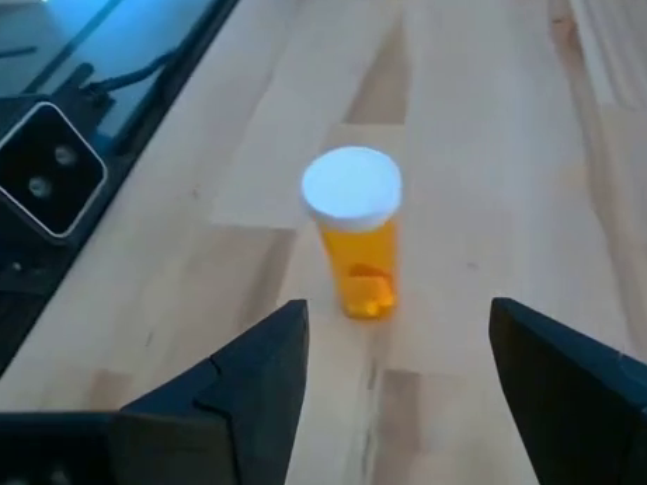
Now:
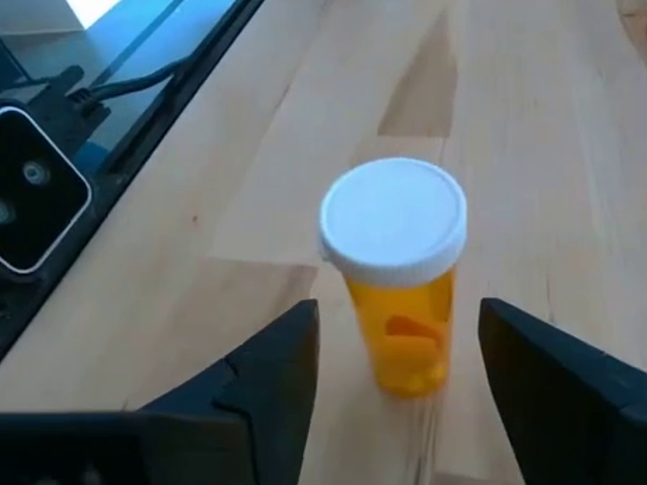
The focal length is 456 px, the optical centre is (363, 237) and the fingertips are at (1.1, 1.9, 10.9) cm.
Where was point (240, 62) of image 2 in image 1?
[225, 57]
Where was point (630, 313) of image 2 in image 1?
[531, 262]
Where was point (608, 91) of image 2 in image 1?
[531, 87]
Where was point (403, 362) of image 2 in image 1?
[363, 295]
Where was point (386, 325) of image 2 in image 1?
[350, 270]
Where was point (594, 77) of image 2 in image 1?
[521, 74]
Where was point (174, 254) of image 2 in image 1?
[179, 220]
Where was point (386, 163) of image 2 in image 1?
[351, 151]
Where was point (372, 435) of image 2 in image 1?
[341, 345]
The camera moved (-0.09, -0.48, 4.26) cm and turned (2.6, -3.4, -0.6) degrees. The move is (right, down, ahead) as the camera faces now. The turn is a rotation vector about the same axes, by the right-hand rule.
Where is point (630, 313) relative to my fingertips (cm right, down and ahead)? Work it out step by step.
Match in image 1: (531, 262)
Lens distortion: small
With the camera's turn undone = (531, 262) rotated by (-2.6, 3.4, 0.6) degrees = (563, 286)
Parallax in x = 563 - 630 = -67 px
Pixels from centre = 563 - 363 = 200 px
Depth = (focal length * move right - pixels from centre * move ahead) / parallax = (456 * (-0.09) - 200 * 4.26) / (-67) = (-41.04 - 852) / (-67) = -893.04 / (-67) = 13.3 cm
Right of the camera = (x - centre x) * depth / focal length = (630 - 363) * 13.3 / 456 = 7.8 cm
Down from the camera = (y - centre y) * depth / focal length = (313 - 237) * 13.3 / 456 = 2.2 cm
From the fingertips = (right, down, depth) - fingertips = (7.8, 2.2, 13.3) - (1.1, 1.9, 10.9) = (6.7, 0.3, 2.4) cm
Between the fingers? no
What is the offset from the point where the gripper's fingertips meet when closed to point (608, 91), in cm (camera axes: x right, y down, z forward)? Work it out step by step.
Match in image 1: (531, 87)
Lens distortion: small
With the camera's turn undone = (531, 87) rotated by (-2.6, 3.4, 0.6) degrees = (561, 108)
Parallax in x = 561 - 608 = -47 px
Pixels from centre = 561 - 363 = 198 px
Depth = (focal length * move right - pixels from centre * move ahead) / parallax = (456 * (-0.09) - 198 * 4.26) / (-47) = (-41.04 - 843.48) / (-47) = -884.52 / (-47) = 18.8 cm
Right of the camera = (x - centre x) * depth / focal length = (608 - 363) * 18.8 / 456 = 10.1 cm
Down from the camera = (y - centre y) * depth / focal length = (91 - 237) * 18.8 / 456 = -6.0 cm
From the fingertips = (right, down, depth) - fingertips = (10.1, -6.0, 18.8) - (1.1, 1.9, 10.9) = (9.0, -7.9, 7.9) cm
Between the fingers? no
